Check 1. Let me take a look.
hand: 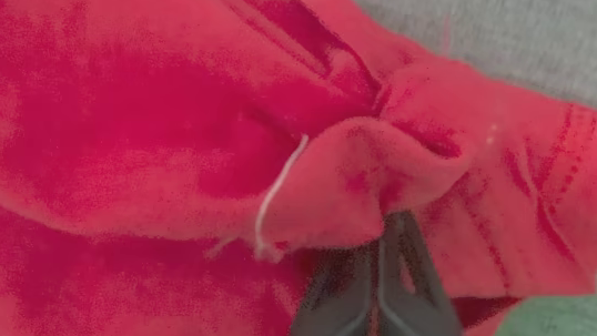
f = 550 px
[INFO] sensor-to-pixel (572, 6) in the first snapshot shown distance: 11.2 centimeters
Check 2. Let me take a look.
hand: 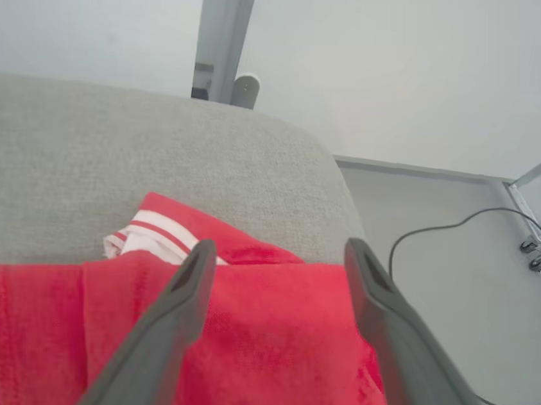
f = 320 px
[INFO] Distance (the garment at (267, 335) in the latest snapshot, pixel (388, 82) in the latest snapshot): 58.0 centimeters
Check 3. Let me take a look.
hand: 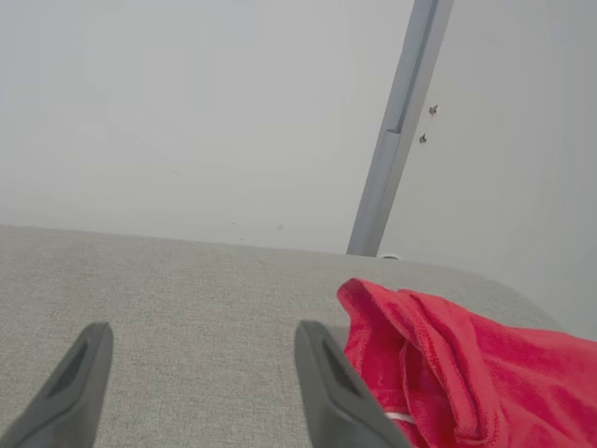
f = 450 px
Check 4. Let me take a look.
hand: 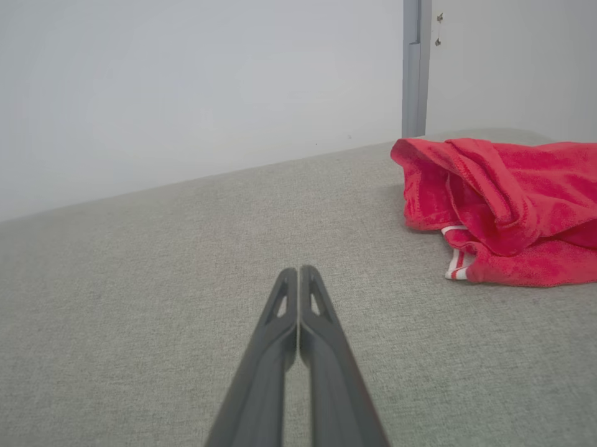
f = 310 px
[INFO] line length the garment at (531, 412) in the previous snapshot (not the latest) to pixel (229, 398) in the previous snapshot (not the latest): 15.4 centimeters
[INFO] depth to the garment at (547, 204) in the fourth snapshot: 19.6 centimeters
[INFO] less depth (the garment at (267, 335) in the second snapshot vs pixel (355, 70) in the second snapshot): the garment at (267, 335) in the second snapshot
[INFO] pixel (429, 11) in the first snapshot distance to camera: 11.8 centimeters
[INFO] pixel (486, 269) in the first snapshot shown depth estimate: 10.3 centimeters
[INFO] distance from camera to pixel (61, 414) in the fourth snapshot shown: 18.5 centimeters
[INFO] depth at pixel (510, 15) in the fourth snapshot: 54.8 centimeters
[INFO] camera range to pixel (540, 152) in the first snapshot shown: 10.3 centimeters
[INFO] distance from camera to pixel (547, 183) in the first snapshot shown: 10.3 centimeters
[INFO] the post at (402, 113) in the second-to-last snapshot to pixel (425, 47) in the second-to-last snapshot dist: 8.2 centimeters
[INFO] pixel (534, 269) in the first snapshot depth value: 10.4 centimeters
